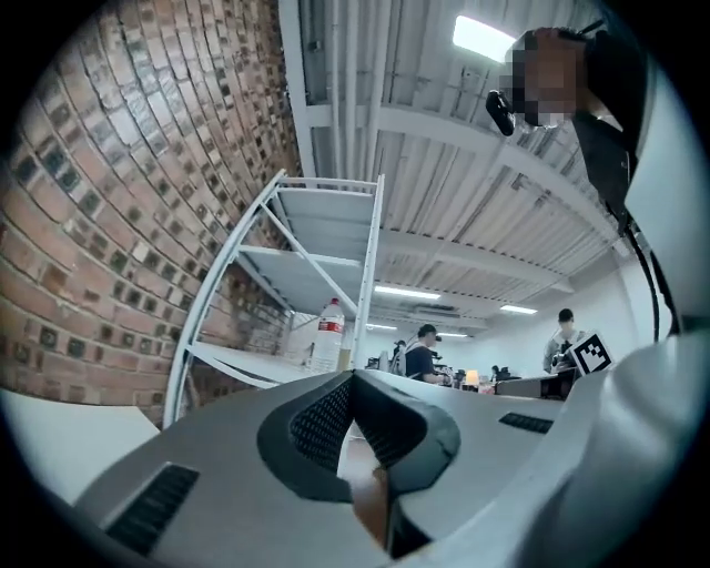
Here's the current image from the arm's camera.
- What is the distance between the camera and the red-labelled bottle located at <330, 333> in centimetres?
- 66 centimetres.
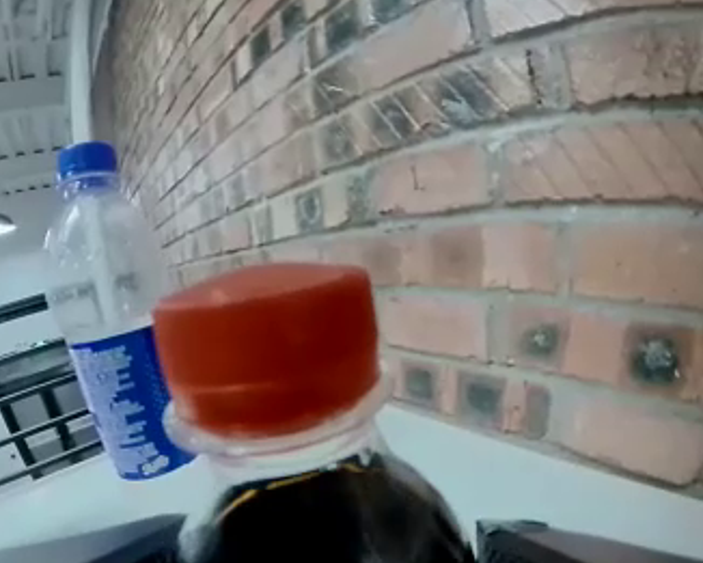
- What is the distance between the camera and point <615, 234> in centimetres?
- 18 centimetres.
